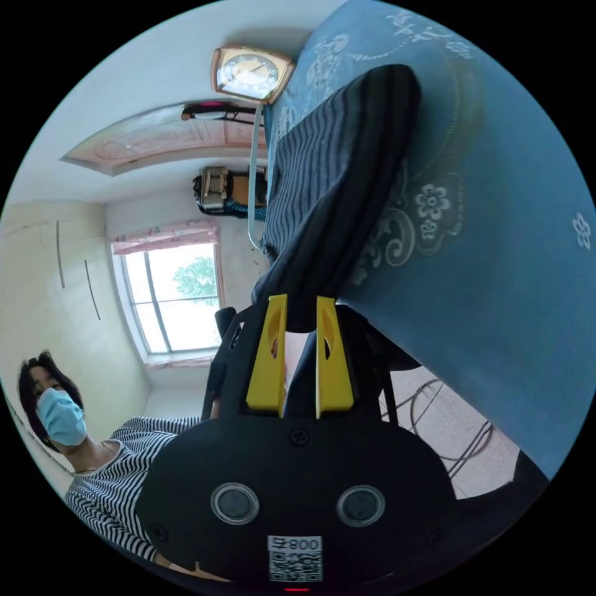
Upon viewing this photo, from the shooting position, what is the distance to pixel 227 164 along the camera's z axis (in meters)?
1.758

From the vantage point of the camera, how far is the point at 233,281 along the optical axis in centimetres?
335.6

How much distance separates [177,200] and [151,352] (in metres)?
3.672

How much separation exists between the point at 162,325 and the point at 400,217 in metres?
4.577

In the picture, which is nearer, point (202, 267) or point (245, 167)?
point (245, 167)

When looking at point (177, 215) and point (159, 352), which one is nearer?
point (177, 215)

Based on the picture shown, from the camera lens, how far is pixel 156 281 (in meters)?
2.893

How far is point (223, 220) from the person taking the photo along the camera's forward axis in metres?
2.789

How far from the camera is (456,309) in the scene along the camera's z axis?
5.31 inches

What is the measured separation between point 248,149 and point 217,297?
2.832m

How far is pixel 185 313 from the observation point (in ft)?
11.055

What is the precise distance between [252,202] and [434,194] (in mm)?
967

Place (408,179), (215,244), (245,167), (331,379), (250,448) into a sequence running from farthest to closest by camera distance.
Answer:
(215,244), (245,167), (408,179), (331,379), (250,448)

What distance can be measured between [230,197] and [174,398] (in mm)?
4552

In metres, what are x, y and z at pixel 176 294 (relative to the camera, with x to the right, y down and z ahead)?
(-2.646, -0.176, 3.146)

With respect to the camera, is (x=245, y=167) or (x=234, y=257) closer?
(x=245, y=167)

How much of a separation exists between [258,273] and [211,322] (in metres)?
1.587

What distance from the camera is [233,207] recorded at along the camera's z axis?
221.8 cm

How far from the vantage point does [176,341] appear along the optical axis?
3546 mm

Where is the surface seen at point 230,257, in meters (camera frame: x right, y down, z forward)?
(-1.358, -0.875, 3.139)

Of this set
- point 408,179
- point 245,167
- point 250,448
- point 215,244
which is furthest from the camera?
point 215,244

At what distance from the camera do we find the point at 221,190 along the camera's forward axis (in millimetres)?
1885

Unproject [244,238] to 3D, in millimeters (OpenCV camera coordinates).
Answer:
(-1060, -1206, 3065)
